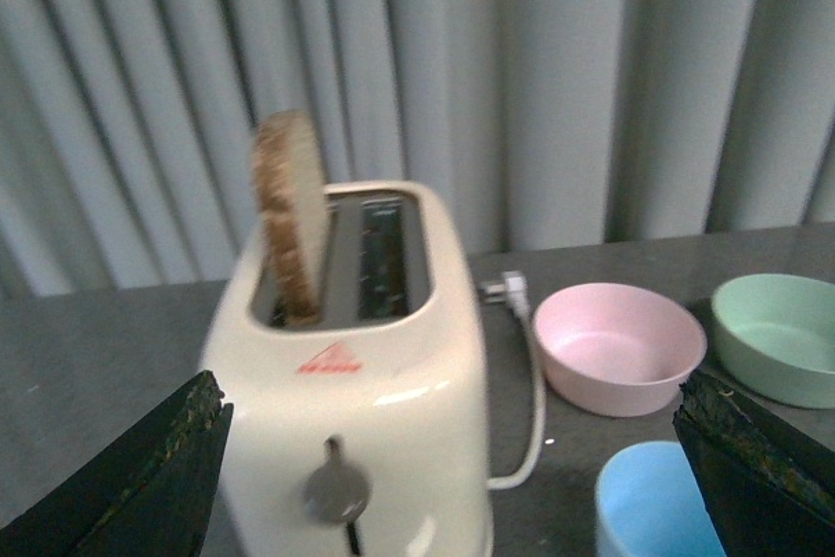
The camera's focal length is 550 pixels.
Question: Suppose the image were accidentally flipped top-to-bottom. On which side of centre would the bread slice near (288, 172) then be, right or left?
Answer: left

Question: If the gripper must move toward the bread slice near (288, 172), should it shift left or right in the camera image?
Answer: left

